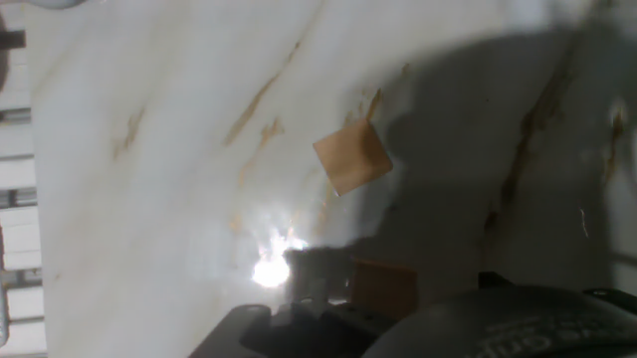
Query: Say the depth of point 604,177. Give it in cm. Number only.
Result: 25.0
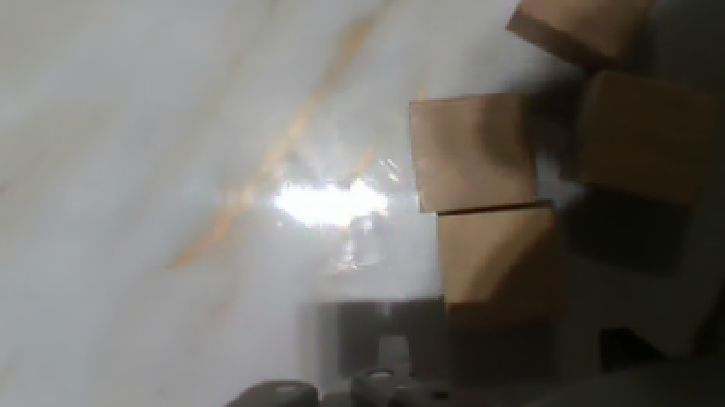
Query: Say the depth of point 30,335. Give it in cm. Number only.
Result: 25.7
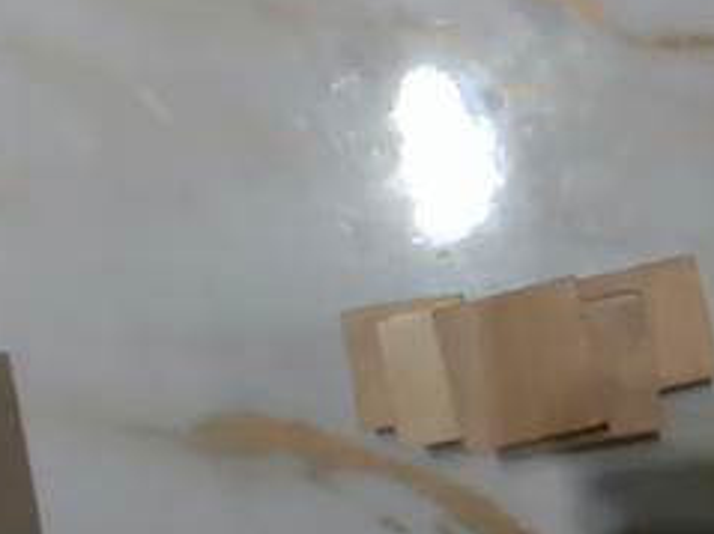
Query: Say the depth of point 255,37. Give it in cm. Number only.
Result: 36.0
